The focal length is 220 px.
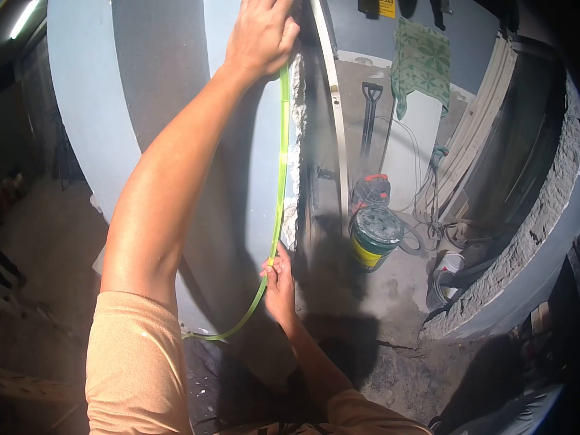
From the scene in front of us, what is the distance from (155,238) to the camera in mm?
173

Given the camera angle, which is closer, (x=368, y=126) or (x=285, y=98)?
(x=285, y=98)

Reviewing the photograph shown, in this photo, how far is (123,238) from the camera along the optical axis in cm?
15.3

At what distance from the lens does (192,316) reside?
1.795 ft

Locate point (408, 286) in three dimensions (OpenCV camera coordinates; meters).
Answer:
(0.739, 0.412, 1.184)

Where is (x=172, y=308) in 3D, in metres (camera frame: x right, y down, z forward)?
(-0.112, 0.089, 0.181)

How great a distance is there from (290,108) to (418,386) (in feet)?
4.009

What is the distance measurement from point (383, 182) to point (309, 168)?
52.4 cm

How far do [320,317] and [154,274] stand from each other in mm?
1073

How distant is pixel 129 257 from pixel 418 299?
1.406 metres

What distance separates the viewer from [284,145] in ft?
1.220

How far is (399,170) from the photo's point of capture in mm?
1519

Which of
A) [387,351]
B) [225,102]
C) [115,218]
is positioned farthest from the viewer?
[387,351]

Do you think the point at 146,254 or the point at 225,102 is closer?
the point at 146,254

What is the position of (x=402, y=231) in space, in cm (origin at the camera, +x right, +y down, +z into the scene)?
(63.2, 7.2, 113.3)

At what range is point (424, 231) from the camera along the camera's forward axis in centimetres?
151.7

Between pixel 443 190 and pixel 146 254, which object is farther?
pixel 443 190

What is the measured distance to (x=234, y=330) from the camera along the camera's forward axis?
23.05 inches

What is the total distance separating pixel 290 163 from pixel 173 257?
0.882ft

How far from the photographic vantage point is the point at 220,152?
0.404 m

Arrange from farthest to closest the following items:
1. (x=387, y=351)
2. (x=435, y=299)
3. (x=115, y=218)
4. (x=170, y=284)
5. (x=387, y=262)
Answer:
(x=387, y=262) > (x=435, y=299) > (x=387, y=351) > (x=170, y=284) > (x=115, y=218)

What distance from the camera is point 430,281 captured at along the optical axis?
1.189 metres

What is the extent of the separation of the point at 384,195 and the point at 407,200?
1.416ft
